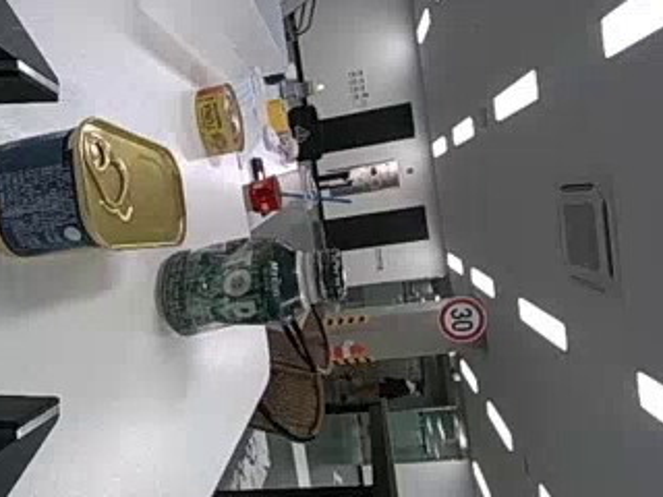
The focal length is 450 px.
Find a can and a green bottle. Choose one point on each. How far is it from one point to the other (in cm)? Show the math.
Can: pixel (79, 183), depth ~ 17.4 cm
Green bottle: pixel (241, 282), depth ~ 31.0 cm
Gap across the image ~ 7.4 cm
Depth gap = 31.0 - 17.4 = 13.6 cm
Distance = sqrt(gap across the image**2 + depth gap**2) = sqrt(7.4**2 + 13.6**2) = 15.5 cm
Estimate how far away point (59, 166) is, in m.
0.18
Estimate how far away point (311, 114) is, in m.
1.93
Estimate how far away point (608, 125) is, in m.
3.13
